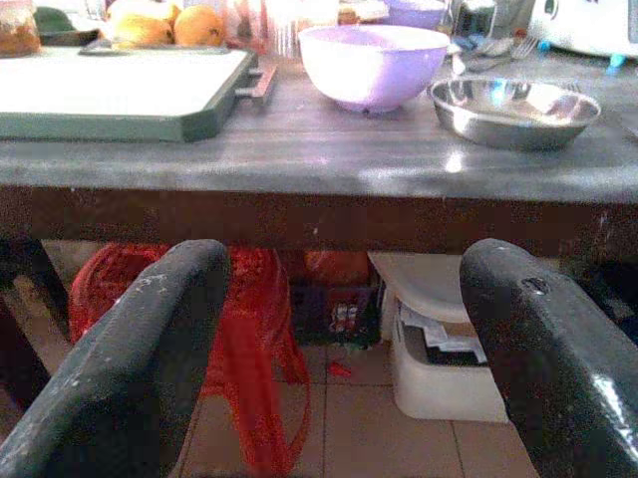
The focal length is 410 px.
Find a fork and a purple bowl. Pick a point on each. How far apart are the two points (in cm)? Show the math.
Fork: pixel (523, 49), depth ≈ 66.5 cm
Purple bowl: pixel (371, 67), depth ≈ 33.4 cm
Gap across the image ≈ 34.2 cm
Depth gap = 66.5 - 33.4 = 33.1 cm
Total distance = √(gap across the image² + depth gap²) = √(34.2² + 33.1²) = 47.6 cm
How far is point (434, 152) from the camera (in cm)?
31.3
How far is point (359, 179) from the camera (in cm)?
28.5
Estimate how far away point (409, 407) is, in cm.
90.1
